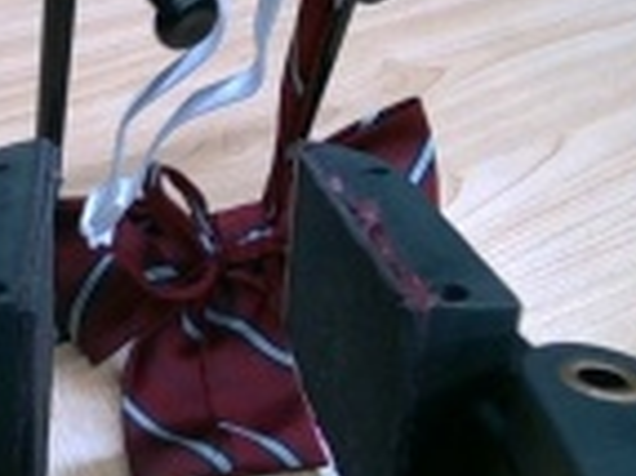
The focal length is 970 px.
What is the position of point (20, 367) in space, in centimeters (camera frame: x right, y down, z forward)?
(-2.3, 1.0, 7.3)

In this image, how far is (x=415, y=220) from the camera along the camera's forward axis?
9.1 cm

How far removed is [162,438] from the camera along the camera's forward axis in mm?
307

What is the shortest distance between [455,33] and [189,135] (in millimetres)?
168

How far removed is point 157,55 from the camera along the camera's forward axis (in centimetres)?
45.6

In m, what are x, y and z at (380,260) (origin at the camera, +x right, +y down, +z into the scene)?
(0.005, 0.002, 0.085)

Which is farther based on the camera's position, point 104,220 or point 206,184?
point 206,184

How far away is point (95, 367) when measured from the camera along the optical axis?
32.3cm

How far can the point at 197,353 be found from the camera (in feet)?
1.076

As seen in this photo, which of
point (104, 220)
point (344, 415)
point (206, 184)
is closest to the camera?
point (344, 415)

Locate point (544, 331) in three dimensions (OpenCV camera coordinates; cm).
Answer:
(8.1, 3.4, 39.5)

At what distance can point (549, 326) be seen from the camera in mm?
397

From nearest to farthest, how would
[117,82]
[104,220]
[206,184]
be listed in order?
[104,220] < [206,184] < [117,82]

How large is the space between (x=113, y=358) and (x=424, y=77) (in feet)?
0.764

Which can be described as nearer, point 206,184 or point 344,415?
point 344,415

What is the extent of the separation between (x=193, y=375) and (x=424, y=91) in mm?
214

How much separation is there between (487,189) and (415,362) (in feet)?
1.217

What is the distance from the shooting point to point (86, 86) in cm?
43.0

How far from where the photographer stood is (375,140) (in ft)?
1.013

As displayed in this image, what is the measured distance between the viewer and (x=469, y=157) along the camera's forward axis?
17.89 inches

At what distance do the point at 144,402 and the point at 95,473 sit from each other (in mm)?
28
